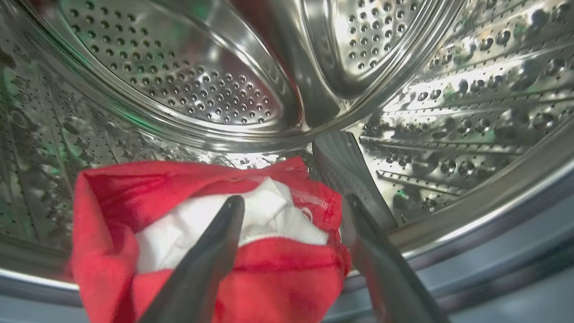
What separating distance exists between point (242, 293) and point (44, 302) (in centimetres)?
10.2

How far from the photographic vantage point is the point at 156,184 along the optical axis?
16.1 centimetres

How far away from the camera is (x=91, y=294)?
109mm

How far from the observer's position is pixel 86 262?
0.11m

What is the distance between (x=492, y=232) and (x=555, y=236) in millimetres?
23

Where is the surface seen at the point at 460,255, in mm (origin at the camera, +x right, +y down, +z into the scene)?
(87, 47, 120)

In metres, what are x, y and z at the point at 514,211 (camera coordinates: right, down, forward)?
(0.106, 0.023, 0.109)

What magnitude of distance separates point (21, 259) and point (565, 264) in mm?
251

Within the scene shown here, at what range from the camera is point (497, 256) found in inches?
4.31

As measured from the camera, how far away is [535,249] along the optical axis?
0.10 metres

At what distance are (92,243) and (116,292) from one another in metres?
0.03

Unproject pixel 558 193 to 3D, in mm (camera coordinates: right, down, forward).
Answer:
(117, 14, 99)

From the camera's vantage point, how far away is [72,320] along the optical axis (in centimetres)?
12.0

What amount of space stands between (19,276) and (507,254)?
0.23 meters

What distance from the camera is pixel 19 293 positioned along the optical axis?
116mm

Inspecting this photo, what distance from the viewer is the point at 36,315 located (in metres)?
0.11

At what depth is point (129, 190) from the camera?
0.510 ft
